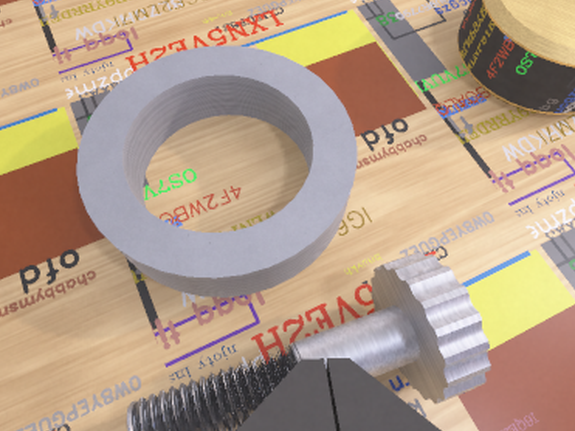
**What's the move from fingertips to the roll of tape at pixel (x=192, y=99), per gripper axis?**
left by 5.2 cm, up by 5.9 cm, forward by 11.6 cm

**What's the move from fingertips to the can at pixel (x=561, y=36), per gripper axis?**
right by 10.8 cm, up by 8.4 cm, forward by 11.1 cm

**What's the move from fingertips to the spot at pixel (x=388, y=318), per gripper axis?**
right by 2.3 cm, up by 0.0 cm, forward by 2.5 cm

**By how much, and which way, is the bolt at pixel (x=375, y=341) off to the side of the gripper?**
right by 1.8 cm

